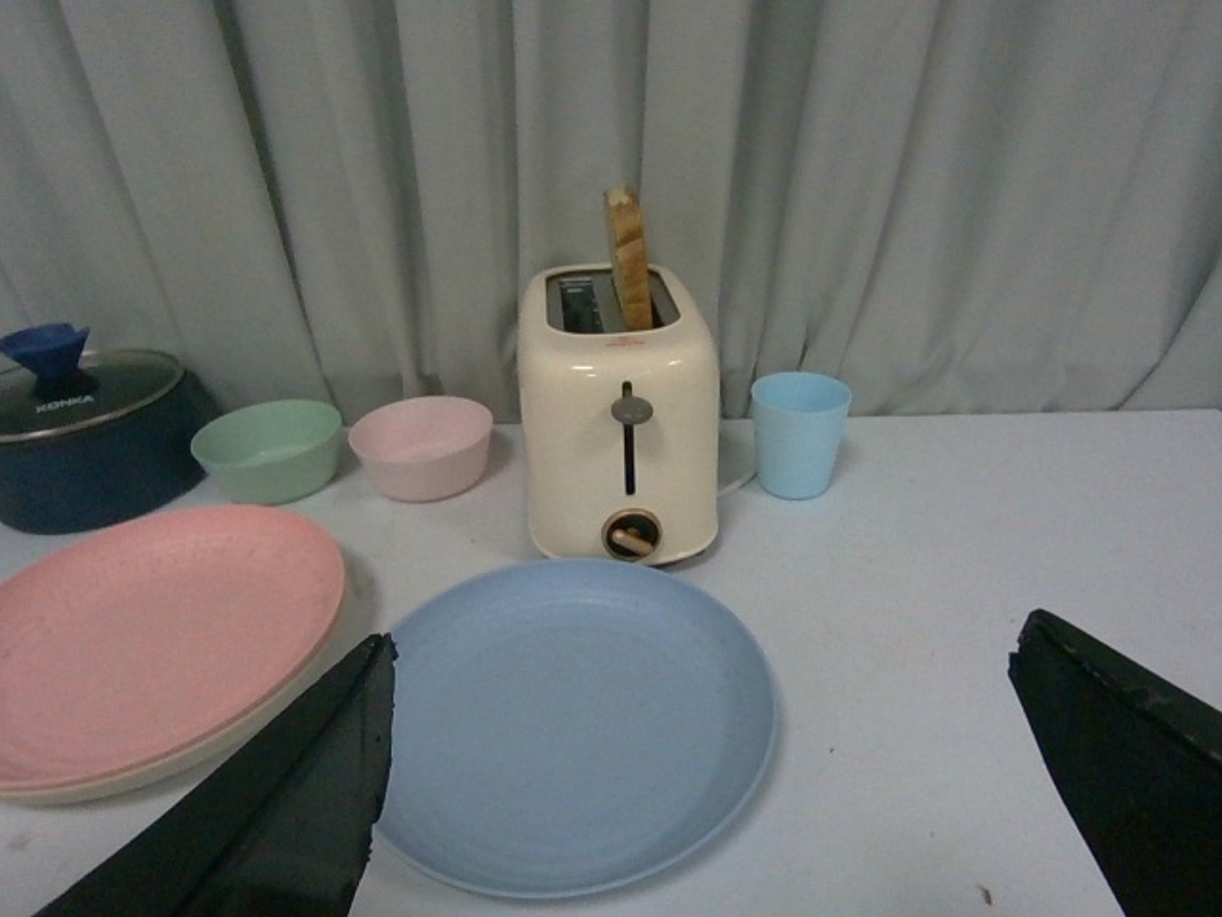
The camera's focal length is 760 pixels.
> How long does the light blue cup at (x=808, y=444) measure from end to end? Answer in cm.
The true length of the light blue cup at (x=808, y=444), not its pixel size, is 10.7 cm.
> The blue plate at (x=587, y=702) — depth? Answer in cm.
The camera sees the blue plate at (x=587, y=702) at a depth of 42.5 cm.
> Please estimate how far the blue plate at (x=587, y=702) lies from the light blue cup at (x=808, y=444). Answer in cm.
The segment joining the blue plate at (x=587, y=702) and the light blue cup at (x=808, y=444) has a length of 27.3 cm.
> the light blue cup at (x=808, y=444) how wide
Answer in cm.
The span of the light blue cup at (x=808, y=444) from edge to edge is 6.5 cm.
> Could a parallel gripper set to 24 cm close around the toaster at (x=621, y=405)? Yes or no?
yes
